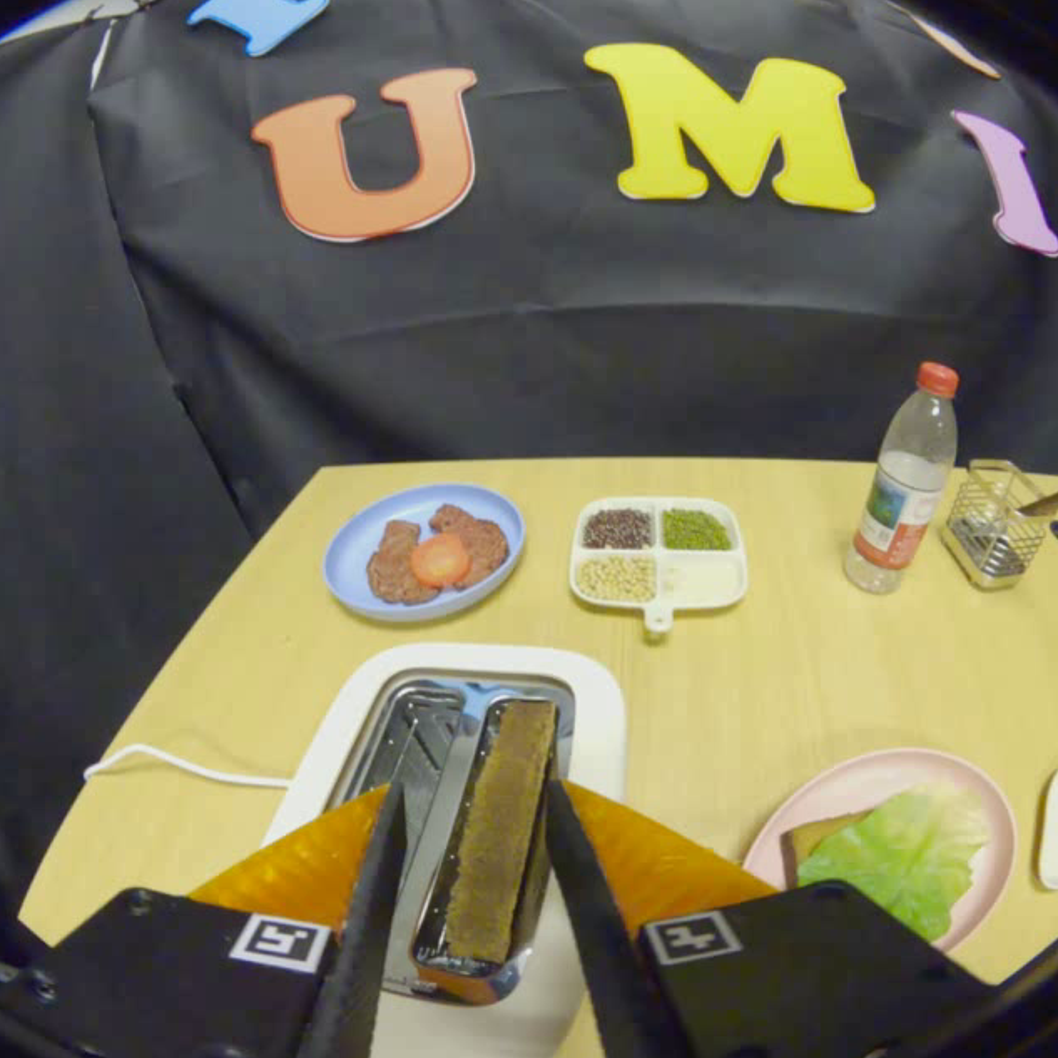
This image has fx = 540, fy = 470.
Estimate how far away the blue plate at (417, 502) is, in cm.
55.1
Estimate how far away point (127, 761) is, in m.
0.363
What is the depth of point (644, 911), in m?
0.072
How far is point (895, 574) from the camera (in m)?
0.386
